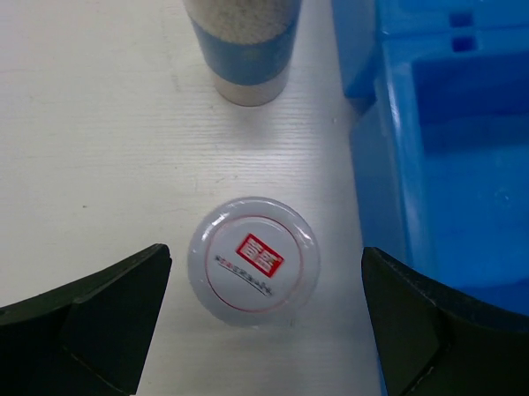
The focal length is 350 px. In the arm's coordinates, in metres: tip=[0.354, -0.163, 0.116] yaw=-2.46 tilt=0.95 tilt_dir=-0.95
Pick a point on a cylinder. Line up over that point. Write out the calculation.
Cylinder: pixel (245, 35)
Going straight down, the gripper lands at: (262, 252)
Error right in the picture ≈ -0.009 m
Error up in the picture ≈ 0.100 m
Picture right, in the arm's axes = (cos(yaw), sin(yaw)) = (cos(-2.46), sin(-2.46)) = (-0.777, -0.630)
Picture up, in the arm's axes = (-sin(yaw), cos(yaw)) = (0.630, -0.777)
Move = error right · picture right + error up · picture up = -0.009 · (-0.777, -0.630) + 0.100 · (0.630, -0.777) = (0.070, -0.072) m
Target = tip + move = (0.354, -0.163) + (0.070, -0.072) = (0.424, -0.235) m
Length of the move = √(0.070² + (-0.072)²) = 0.100 m
Lined up to begin with (within 0.02 m)? 0.100 ≥ 0.02, so no
